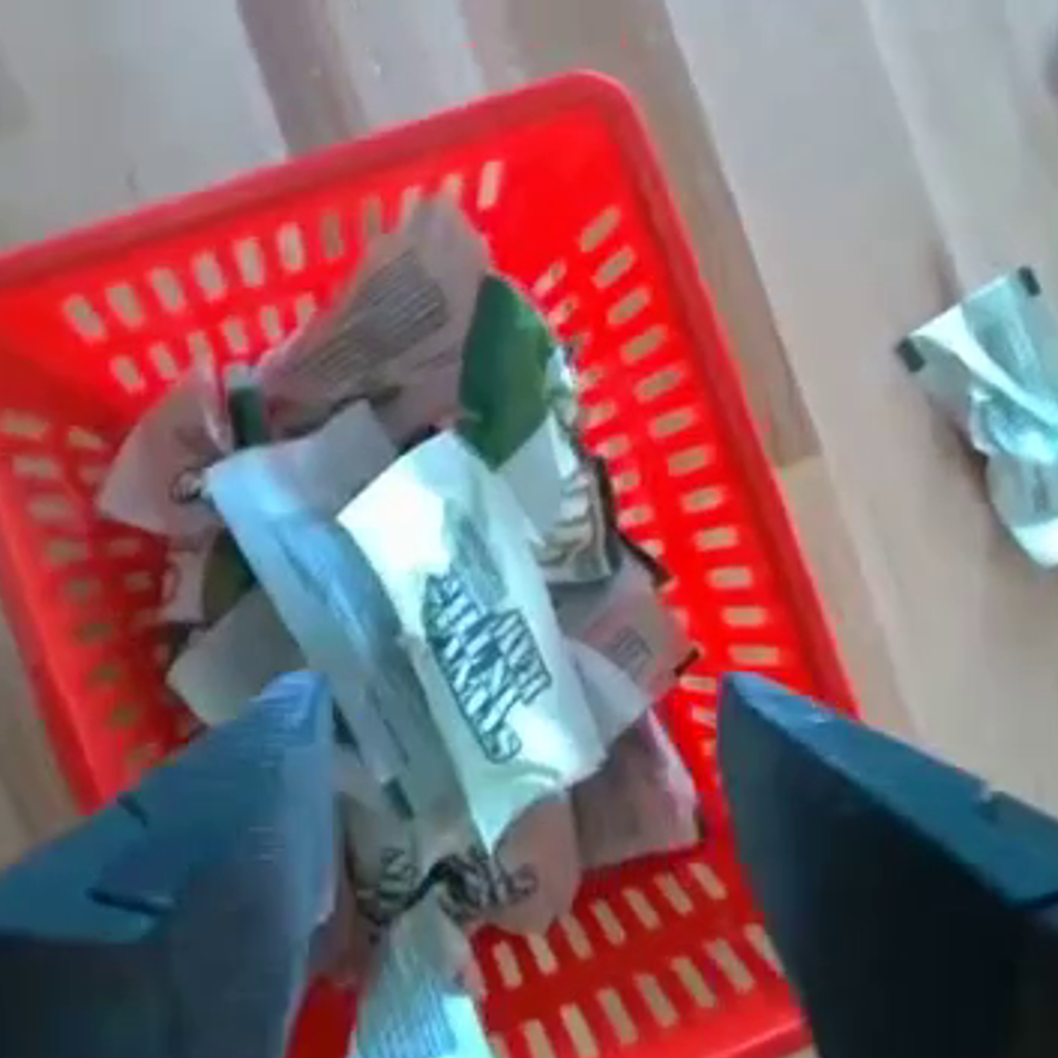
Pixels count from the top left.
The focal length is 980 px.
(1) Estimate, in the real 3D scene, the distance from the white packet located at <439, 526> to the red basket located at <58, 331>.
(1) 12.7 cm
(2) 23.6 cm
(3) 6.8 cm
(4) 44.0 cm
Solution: 3
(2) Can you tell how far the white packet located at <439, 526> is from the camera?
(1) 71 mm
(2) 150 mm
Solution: 2
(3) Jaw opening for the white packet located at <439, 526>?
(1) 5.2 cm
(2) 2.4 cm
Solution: 2
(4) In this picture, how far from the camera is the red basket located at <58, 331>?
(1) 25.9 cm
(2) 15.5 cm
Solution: 2
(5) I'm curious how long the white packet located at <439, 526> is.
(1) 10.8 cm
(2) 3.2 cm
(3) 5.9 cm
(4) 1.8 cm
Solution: 3
